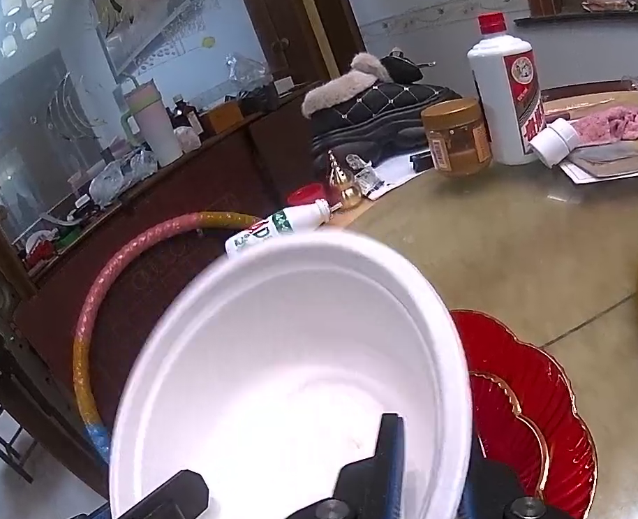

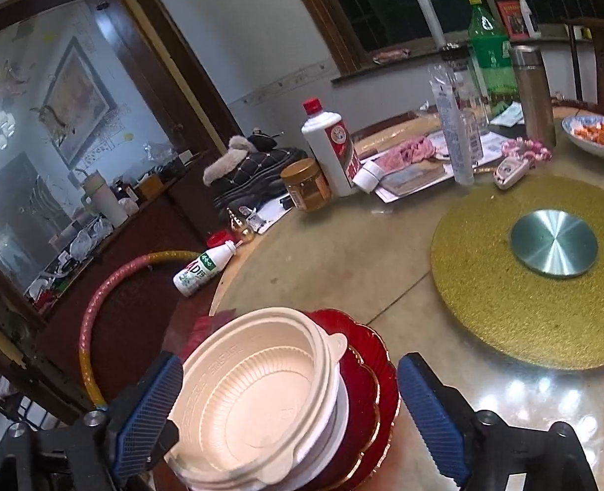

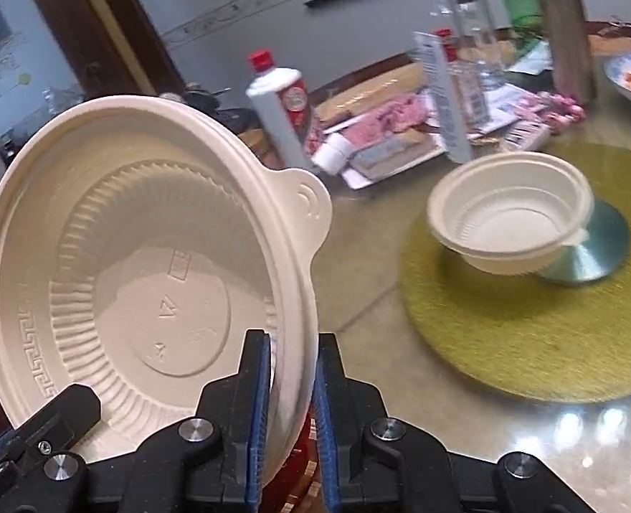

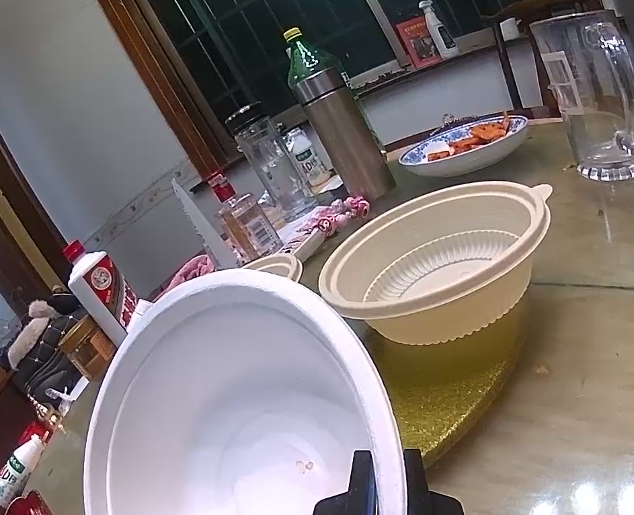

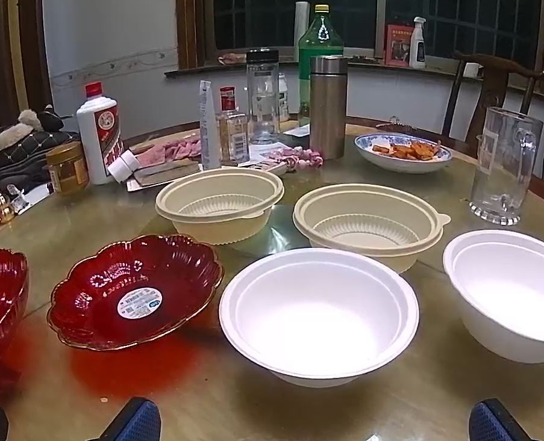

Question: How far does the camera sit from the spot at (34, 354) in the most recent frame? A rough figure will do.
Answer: Around 31 cm.

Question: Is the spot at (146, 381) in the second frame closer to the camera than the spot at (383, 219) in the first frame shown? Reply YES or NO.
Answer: YES.

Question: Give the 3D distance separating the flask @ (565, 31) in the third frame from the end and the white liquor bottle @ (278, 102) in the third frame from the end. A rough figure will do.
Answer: Around 40 cm.

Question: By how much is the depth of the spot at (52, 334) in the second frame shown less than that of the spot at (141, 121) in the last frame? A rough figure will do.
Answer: 104 cm.

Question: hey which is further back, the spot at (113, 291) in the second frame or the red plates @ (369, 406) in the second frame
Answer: The spot at (113, 291) in the second frame.

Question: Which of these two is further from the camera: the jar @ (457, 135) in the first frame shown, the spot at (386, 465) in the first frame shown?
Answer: The jar @ (457, 135) in the first frame shown.

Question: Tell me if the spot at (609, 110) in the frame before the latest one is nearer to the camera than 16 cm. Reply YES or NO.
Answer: NO.

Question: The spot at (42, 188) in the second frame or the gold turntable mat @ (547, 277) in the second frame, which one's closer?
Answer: The gold turntable mat @ (547, 277) in the second frame.

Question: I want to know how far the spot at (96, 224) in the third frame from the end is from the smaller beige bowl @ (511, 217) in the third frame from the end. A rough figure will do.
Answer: Around 37 cm.

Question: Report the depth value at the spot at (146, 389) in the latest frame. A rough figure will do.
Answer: Around 27 cm.

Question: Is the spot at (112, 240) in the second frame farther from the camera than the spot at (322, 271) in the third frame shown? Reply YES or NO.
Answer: YES.

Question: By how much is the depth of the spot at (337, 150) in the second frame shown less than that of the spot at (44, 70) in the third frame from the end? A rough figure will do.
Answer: 82 cm.

